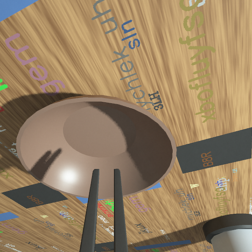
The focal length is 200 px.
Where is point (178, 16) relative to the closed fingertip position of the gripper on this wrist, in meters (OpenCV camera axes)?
(0.046, -0.099, -0.017)

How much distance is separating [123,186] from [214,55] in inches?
5.61

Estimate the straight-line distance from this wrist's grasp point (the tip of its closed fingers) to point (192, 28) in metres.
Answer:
0.109

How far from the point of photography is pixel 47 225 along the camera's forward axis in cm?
33.7

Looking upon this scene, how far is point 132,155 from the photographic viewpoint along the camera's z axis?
203mm

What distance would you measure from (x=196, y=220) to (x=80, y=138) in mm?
257

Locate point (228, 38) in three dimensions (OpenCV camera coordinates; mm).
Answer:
(67, -57, 136)

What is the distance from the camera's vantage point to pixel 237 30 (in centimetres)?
13.2

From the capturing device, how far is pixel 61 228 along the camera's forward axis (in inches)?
13.67

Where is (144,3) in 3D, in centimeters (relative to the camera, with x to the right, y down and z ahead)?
(1.0, -7.2, 11.9)

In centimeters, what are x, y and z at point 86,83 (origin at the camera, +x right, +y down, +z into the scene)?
(-3.0, -3.3, 15.4)

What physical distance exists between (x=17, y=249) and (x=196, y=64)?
0.501 m

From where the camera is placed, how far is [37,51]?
136mm

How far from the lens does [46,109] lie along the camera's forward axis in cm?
12.7

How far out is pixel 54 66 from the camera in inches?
5.65

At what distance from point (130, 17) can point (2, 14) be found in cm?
7.8

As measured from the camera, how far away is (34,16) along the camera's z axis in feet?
0.397

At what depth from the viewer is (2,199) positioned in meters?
0.274

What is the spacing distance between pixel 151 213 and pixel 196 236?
0.141m

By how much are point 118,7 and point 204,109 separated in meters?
0.107
